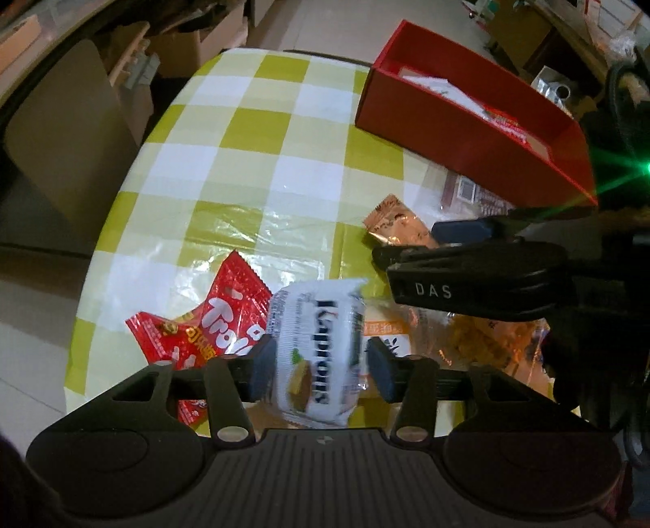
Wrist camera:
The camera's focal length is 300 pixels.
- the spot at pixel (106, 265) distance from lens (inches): 7.5
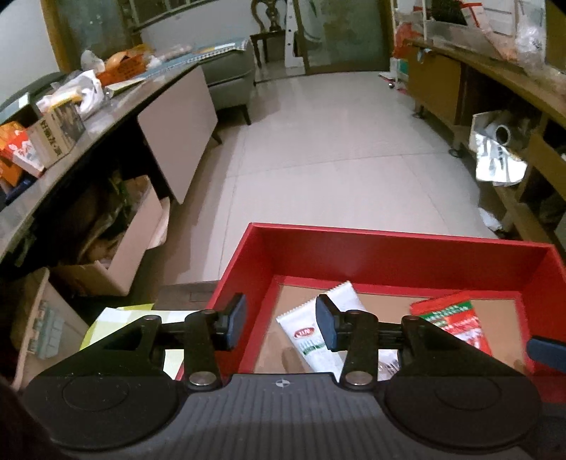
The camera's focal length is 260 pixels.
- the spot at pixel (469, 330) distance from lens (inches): 6.7
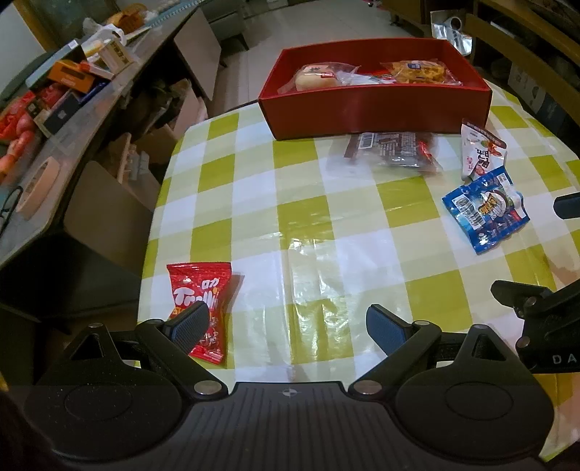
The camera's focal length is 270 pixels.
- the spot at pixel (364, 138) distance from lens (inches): 11.9
